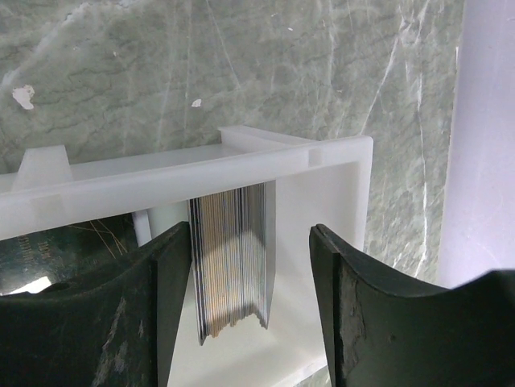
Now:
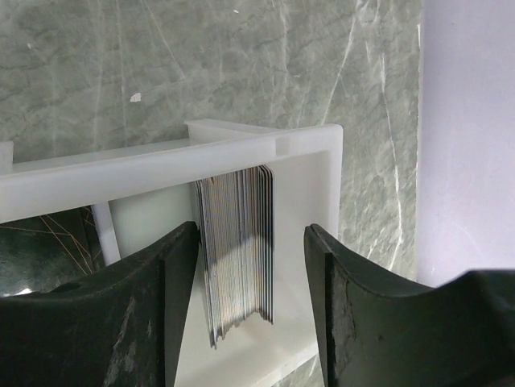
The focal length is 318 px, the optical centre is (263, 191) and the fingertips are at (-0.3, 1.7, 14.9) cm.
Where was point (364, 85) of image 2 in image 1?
[400, 103]
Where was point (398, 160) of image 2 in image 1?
[428, 177]
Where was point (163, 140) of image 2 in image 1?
[217, 143]
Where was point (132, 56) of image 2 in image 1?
[197, 65]
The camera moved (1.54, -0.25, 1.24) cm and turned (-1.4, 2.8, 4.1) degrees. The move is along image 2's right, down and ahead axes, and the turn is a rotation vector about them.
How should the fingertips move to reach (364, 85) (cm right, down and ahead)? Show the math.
In image 1: (400, 103)
Lens distortion: small, but the parallax is too slight for a reliable depth
Estimated depth ≈ 25.9 cm
Right of the camera = (x − centre x) × depth / focal length = (364 − 263) × 25.9 / 318 = 8.2 cm
Down from the camera = (y − centre y) × depth / focal length = (85 − 191) × 25.9 / 318 = -8.6 cm
Offset = (right, down, depth) − fingertips = (8.2, -8.6, 25.9) − (-0.3, 1.7, 14.9) = (8.5, -10.3, 11.0) cm
Would the fingertips close on that exact spot? no
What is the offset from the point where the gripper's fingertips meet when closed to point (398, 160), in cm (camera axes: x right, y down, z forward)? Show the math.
In image 1: (428, 177)
Lens distortion: small
Corrected for the turn = (428, 177) rotated by (1.4, -2.8, -4.1) degrees = (407, 159)
Shift in x = 407 − 398 = 9 px, too small to triangulate
Estimated depth ≈ 31.9 cm
Right of the camera ≈ 13.7 cm
Down from the camera ≈ -3.1 cm
Offset = (right, down, depth) − fingertips = (13.7, -3.1, 31.9) − (-0.3, 1.7, 14.9) = (14.0, -4.8, 17.0) cm
Would the fingertips close on that exact spot? no
